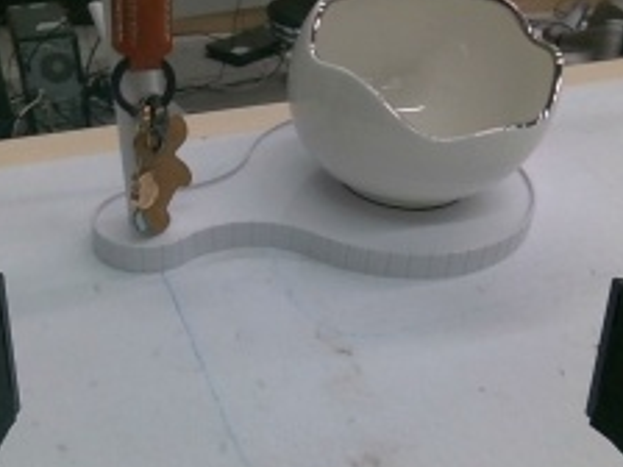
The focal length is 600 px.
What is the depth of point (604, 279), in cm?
30.3
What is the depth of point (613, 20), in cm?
226.6
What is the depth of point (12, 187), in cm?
35.8
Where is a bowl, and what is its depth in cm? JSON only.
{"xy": [424, 76], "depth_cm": 35.7}
